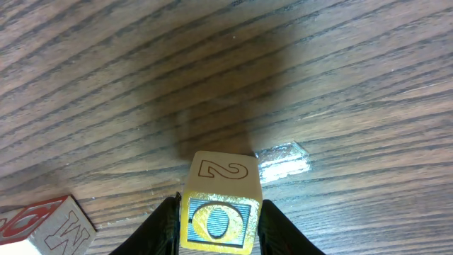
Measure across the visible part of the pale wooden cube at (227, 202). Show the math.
Real size ≈ 2.9 cm
Edge pixels: (183, 198), (260, 206)
Size in the image = √((260 - 183)² + (206 - 198)²) = 77 px
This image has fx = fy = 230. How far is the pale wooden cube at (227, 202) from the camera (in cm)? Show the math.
Distance = focal length × real size / size in the image = 230 × 2.9 / 77 = 8.7 cm
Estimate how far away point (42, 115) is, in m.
0.107
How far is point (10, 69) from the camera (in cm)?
9.9
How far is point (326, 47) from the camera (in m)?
0.090
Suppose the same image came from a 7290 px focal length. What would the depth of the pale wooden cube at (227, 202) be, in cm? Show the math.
Distance = focal length × real size / size in the image = 7290 × 2.9 / 77 = 274.6 cm
